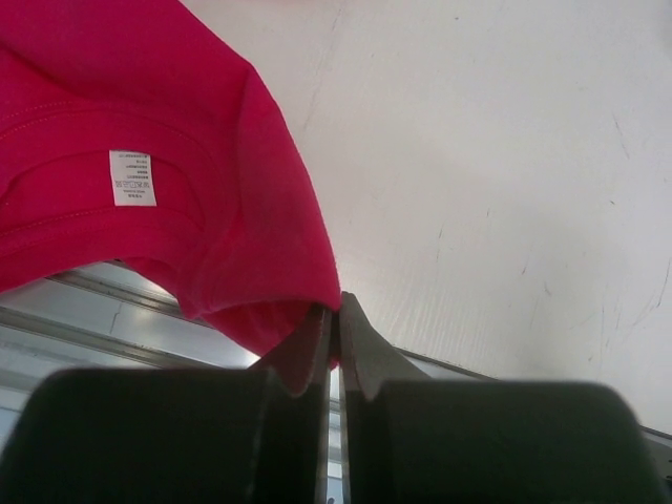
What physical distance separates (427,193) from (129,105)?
0.202 meters

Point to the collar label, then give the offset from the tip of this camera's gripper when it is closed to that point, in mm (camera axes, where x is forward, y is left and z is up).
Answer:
(133, 176), offset (73, 110, 62)

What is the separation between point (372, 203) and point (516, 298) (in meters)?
0.141

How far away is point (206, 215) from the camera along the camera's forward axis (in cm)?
22.8

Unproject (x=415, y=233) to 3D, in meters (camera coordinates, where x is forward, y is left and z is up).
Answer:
(0.298, -0.057, 0.017)

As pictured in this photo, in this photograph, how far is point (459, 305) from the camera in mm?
306

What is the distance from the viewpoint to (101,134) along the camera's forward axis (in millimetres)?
219

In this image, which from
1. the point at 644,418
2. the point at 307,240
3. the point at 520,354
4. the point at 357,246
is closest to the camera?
the point at 307,240

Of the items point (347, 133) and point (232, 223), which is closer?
point (232, 223)

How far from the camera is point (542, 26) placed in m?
0.357

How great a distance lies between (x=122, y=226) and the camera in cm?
21.9

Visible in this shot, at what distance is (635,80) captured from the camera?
0.389m

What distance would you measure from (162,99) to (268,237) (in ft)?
0.344

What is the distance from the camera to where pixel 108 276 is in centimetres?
23.1

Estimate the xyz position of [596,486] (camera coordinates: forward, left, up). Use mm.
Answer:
(28, -18, -16)

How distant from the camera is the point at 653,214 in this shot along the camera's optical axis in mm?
384

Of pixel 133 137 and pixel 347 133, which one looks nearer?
pixel 133 137
